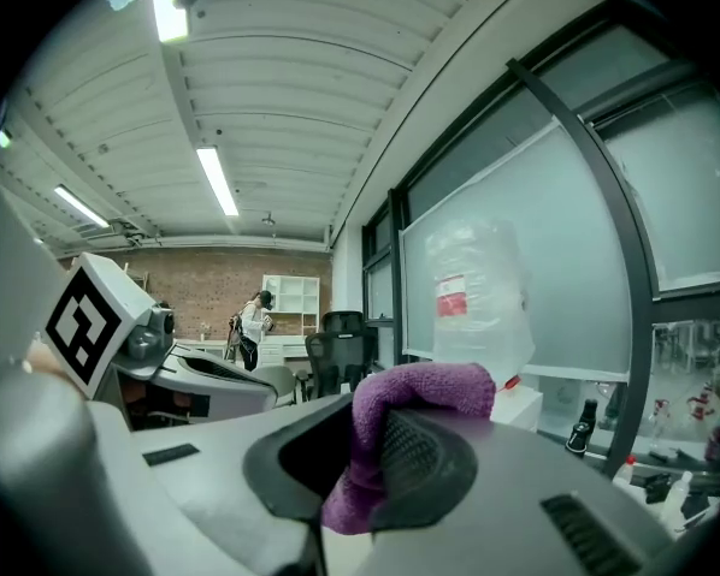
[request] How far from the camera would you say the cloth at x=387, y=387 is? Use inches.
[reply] About 3.1 in.
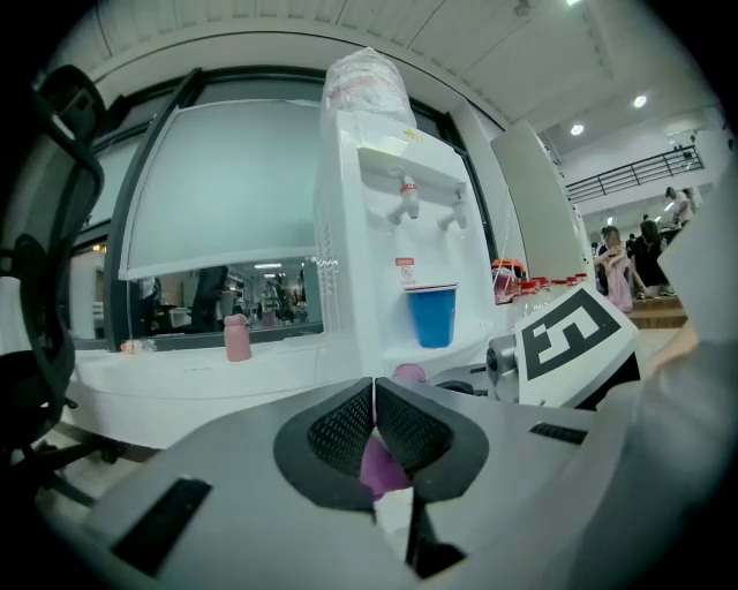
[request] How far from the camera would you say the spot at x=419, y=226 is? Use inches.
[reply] About 10.9 in.
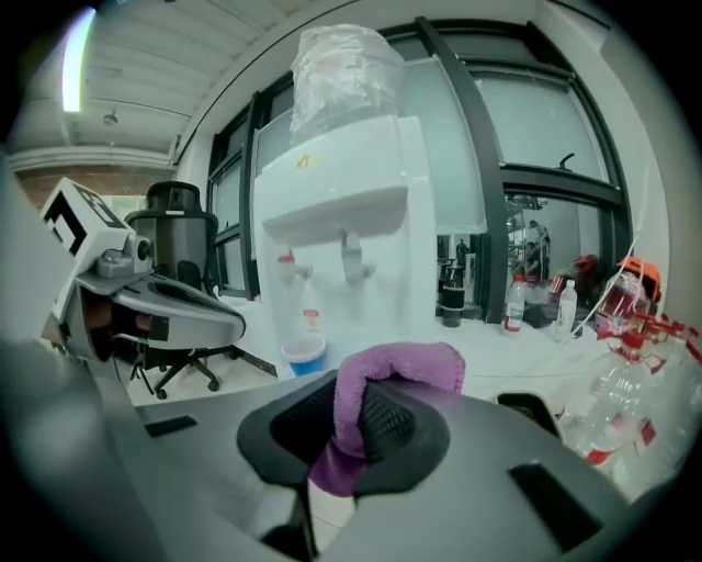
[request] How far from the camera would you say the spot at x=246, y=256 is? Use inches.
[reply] About 49.5 in.
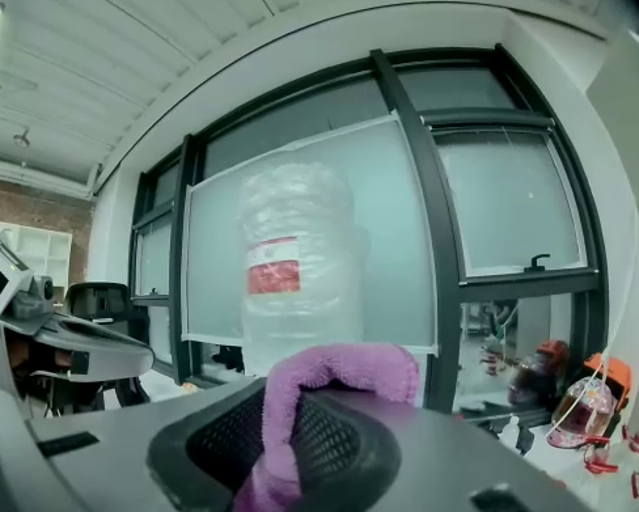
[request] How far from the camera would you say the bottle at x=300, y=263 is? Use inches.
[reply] About 13.2 in.
